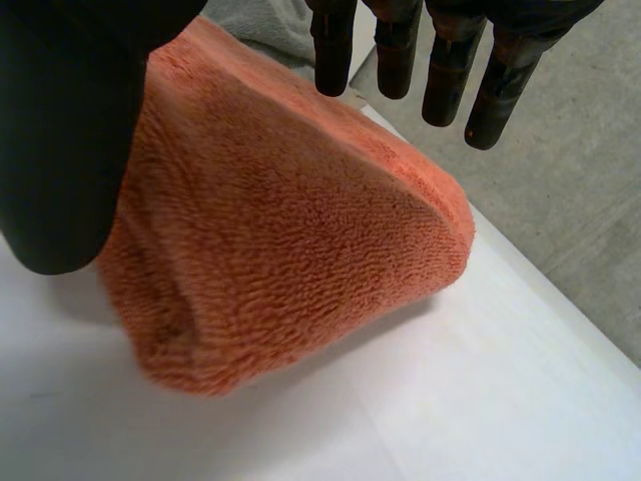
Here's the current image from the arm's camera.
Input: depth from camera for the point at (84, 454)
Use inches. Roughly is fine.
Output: About 3 in from the camera.
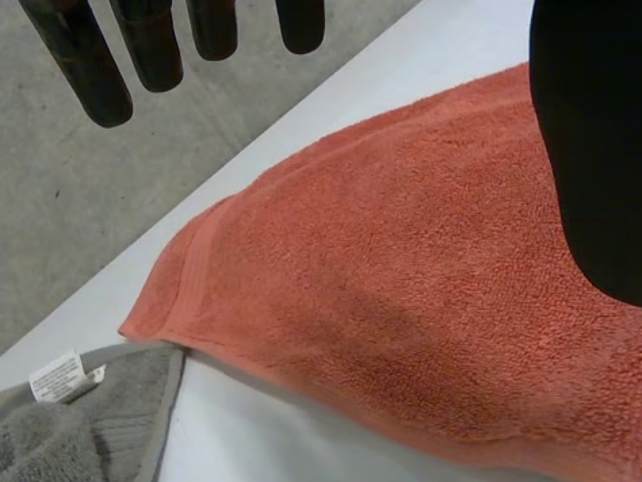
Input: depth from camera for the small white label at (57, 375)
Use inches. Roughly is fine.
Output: About 13 in from the camera.
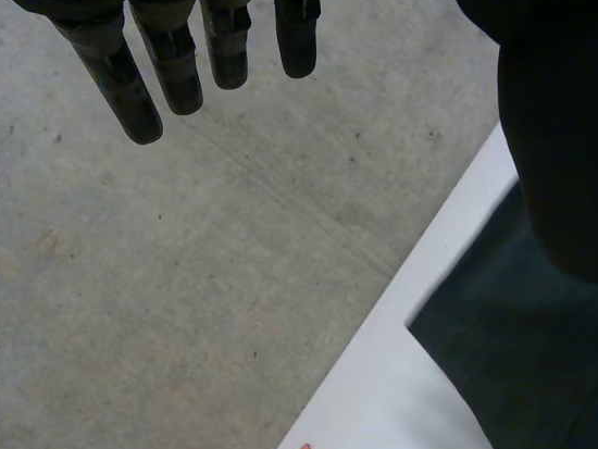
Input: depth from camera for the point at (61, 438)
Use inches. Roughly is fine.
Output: About 21 in from the camera.
